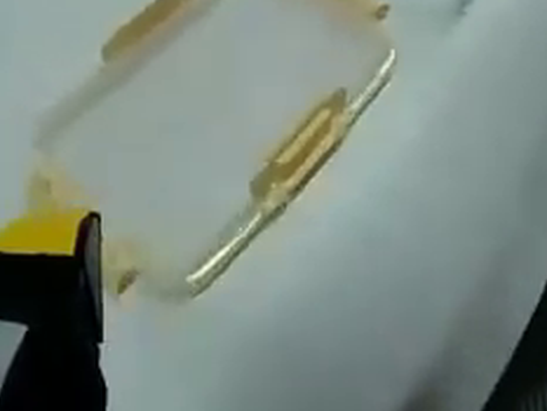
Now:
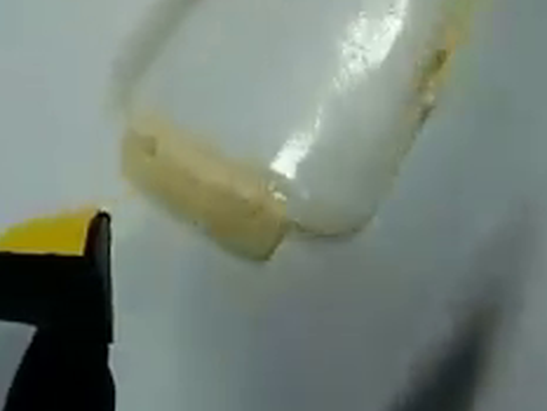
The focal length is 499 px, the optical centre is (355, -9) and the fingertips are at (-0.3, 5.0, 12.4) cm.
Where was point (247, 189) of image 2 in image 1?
[114, 237]
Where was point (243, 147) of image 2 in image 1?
[119, 206]
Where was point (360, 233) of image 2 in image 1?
[194, 295]
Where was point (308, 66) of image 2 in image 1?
[185, 156]
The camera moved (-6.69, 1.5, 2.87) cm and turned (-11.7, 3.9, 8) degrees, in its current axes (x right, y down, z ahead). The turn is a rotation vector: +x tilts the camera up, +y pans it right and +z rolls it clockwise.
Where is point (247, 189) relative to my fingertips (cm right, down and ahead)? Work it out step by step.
Match in image 1: (114, 237)
Lens distortion: too large to triangulate
Depth ≈ 16.1 cm
Right of the camera ≈ -3.8 cm
Down from the camera ≈ 6.9 cm
Offset = (right, down, depth) - fingertips = (-3.8, 6.9, 16.1) - (-0.3, 5.0, 12.4) = (-3.5, 1.9, 3.7) cm
Would the fingertips close on that exact spot? no
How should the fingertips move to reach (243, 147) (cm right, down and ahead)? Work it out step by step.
Match in image 1: (119, 206)
Lens distortion: too large to triangulate
Depth ≈ 16.9 cm
Right of the camera ≈ -4.0 cm
Down from the camera ≈ 5.6 cm
Offset = (right, down, depth) - fingertips = (-4.0, 5.6, 16.9) - (-0.3, 5.0, 12.4) = (-3.7, 0.6, 4.5) cm
Would the fingertips close on that exact spot? no
